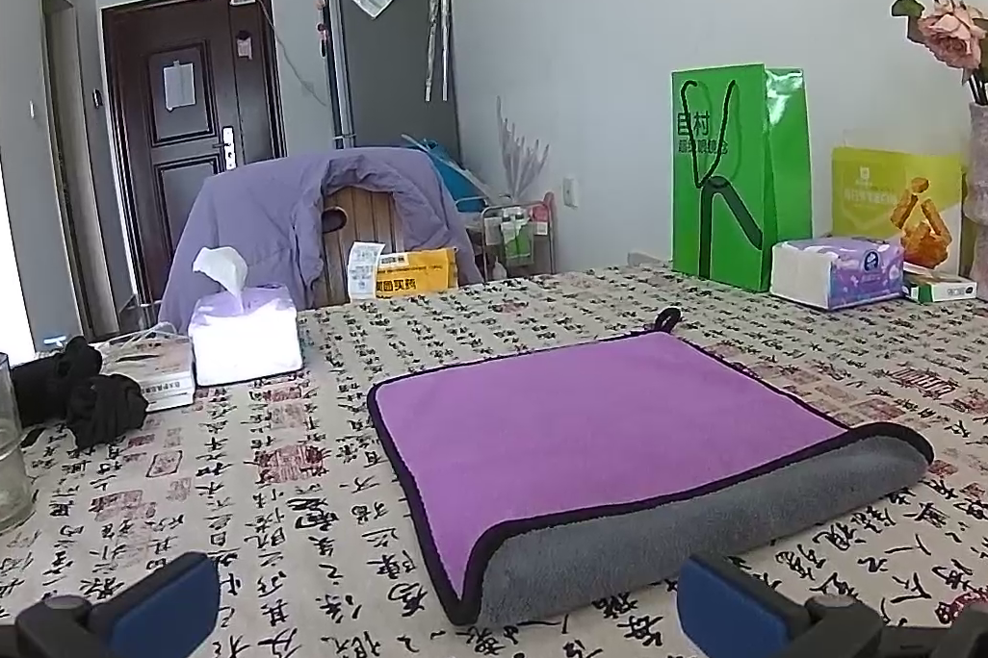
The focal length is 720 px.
**Question:** Work out whether the purple towel at x=514, y=446 or the tissue box at x=242, y=338 is the more distant one.
**Answer:** The tissue box is the more distant one.

**Question:** Teleop here, how wide is the tissue box at x=242, y=338 so I can set the jaws?
**Answer:** About 0.100 m, judging by the image.

**Question:** distance camera the green bag at x=740, y=120
**Answer:** I'd say 0.775 m.

